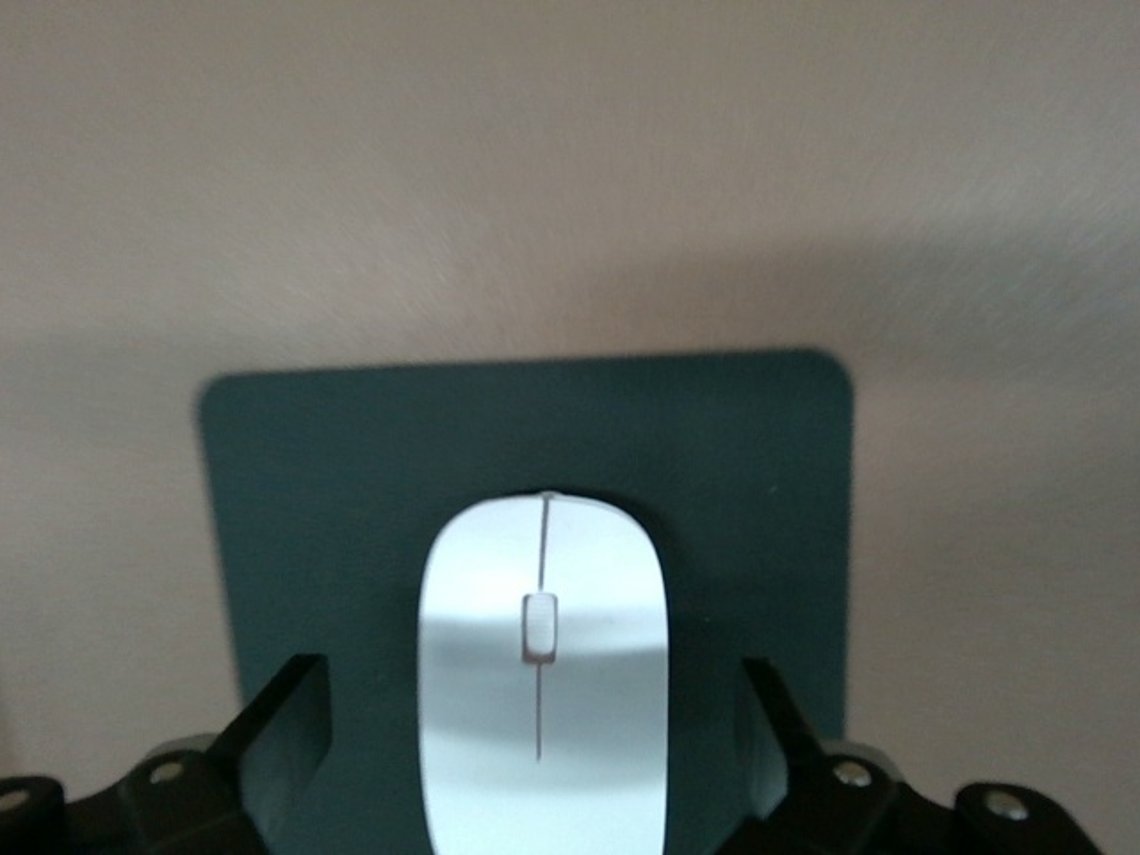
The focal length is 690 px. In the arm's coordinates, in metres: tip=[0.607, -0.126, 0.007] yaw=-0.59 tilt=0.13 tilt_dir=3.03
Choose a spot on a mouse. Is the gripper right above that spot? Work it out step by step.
Mouse: at (544, 613)
Where the gripper would land: (532, 696)
Offset right in the image ≈ 0.006 m
Offset up in the image ≈ 0.026 m
Image right, in the arm's axes = (cos(yaw), sin(yaw)) = (cos(-0.59), sin(-0.59)) = (0.831, -0.556)
Image up, in the arm's axes = (-sin(yaw), cos(yaw)) = (0.556, 0.831)
Move = offset right · image right + offset up · image up = 0.006 · (0.831, -0.556) + 0.026 · (0.556, 0.831) = (0.019, 0.018) m
Target = tip + move = (0.607, -0.126) + (0.019, 0.018) = (0.626, -0.108) m
Distance to move = √(0.019² + 0.018²) = 0.026 m
Lined up (within 0.02 m)? 0.026 ≥ 0.02, so no
